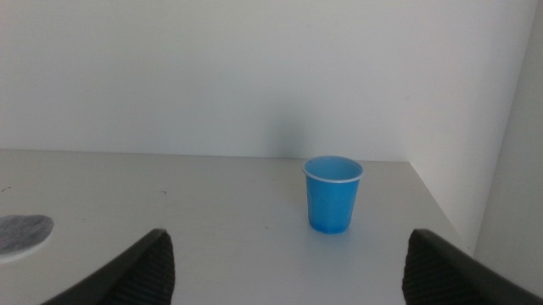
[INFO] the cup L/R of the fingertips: right
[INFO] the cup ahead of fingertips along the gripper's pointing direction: 285 mm
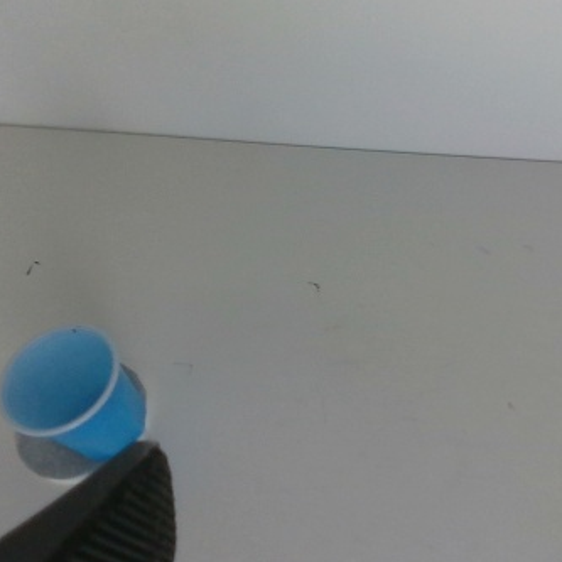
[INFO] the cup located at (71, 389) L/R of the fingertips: left
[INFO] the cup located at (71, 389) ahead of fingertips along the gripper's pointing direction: 334 mm
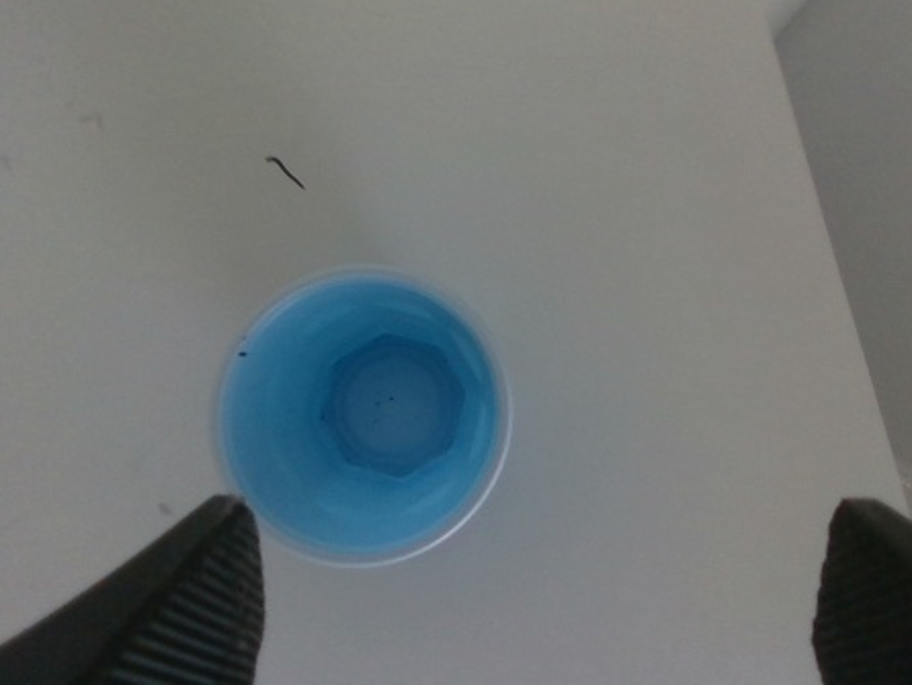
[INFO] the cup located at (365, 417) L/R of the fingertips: left
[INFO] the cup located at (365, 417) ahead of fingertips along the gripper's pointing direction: 177 mm
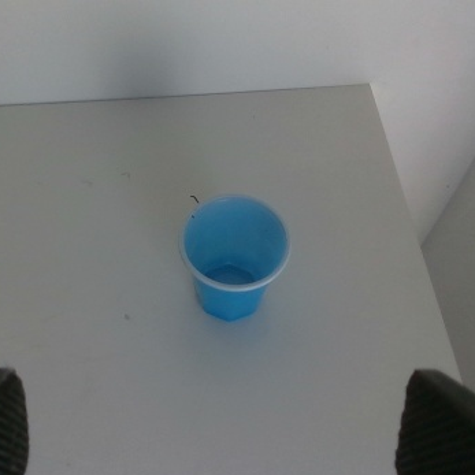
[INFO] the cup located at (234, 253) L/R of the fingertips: right
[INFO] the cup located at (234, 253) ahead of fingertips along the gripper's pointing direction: 334 mm
